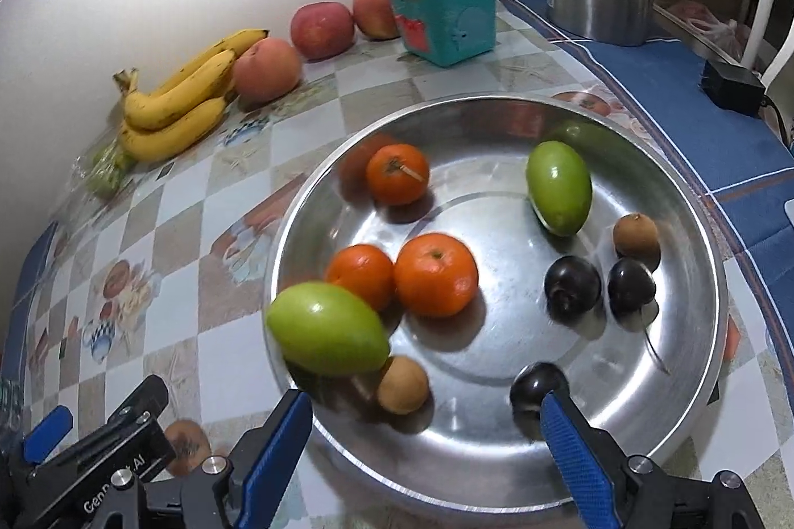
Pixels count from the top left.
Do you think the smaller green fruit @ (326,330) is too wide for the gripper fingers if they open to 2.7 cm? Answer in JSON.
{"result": true}
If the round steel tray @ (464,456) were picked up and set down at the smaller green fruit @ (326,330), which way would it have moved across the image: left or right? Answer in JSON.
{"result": "left"}
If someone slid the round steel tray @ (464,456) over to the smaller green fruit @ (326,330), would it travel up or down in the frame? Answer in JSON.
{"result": "up"}
